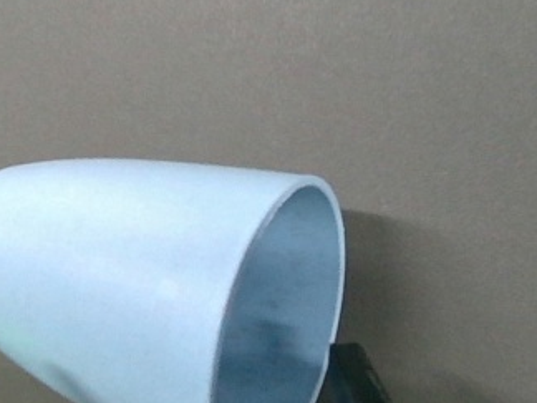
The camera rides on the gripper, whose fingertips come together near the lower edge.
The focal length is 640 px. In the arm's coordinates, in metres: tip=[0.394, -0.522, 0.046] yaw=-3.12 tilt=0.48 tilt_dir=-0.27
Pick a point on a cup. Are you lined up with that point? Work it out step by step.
Cup: pixel (111, 291)
Going straight down, the gripper lands at: (157, 391)
Gap right in the image ≈ 0.001 m
Gap up in the image ≈ 0.029 m
Image right, in the arm's axes = (cos(yaw), sin(yaw)) = (cos(-3.12), sin(-3.12)) = (-1.000, -0.022)
Image up, in the arm's axes = (-sin(yaw), cos(yaw)) = (0.022, -1.000)
Move = gap right · image right + gap up · image up = 0.001 · (-1.000, -0.022) + 0.029 · (0.022, -1.000) = (0.000, -0.029) m
Target = tip + move = (0.394, -0.522) + (0.000, -0.029) = (0.394, -0.551) m
Length of the move = √(0.000² + (-0.029)²) = 0.029 m
Lined up (within 0.02 m)? 0.029 ≥ 0.02, so no
